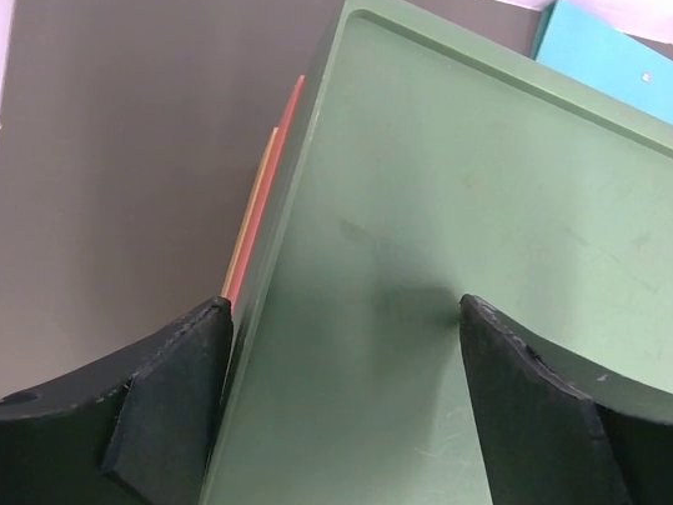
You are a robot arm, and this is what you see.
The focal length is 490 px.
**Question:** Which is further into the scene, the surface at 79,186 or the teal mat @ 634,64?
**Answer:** The teal mat @ 634,64

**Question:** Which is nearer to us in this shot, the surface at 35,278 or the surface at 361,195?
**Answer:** The surface at 361,195

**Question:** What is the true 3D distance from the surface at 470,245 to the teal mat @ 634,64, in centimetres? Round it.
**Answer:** 41 cm

